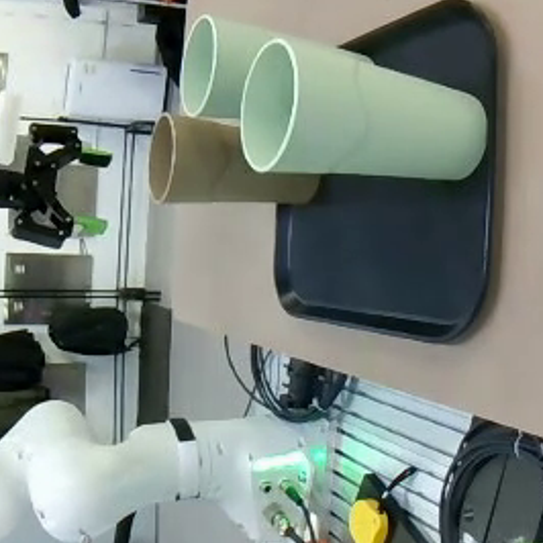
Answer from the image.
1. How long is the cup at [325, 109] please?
Approximately 17.1 cm
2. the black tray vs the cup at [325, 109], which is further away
The black tray
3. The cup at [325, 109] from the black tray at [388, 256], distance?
Approximately 20.8 cm
